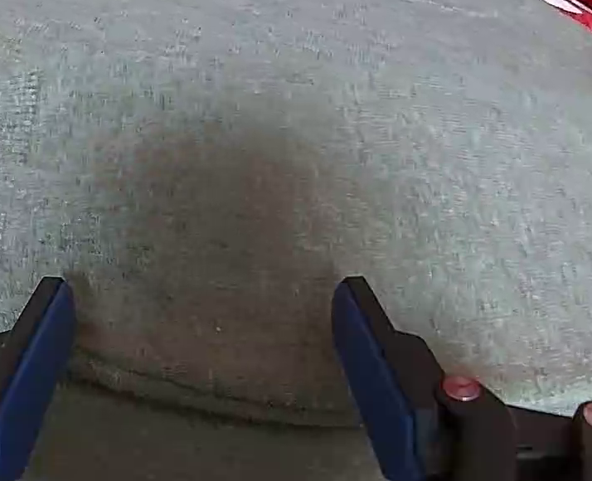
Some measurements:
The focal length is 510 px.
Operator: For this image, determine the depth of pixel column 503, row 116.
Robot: 20.1 cm
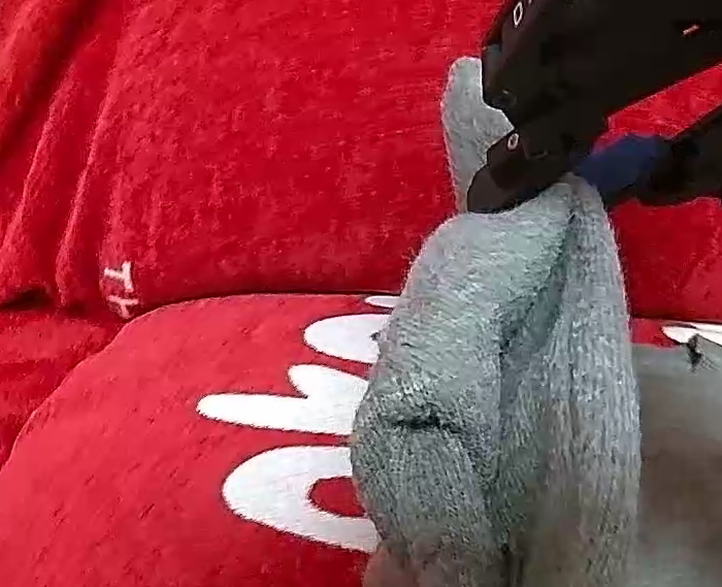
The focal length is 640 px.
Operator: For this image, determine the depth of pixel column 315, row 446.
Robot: 28.5 cm
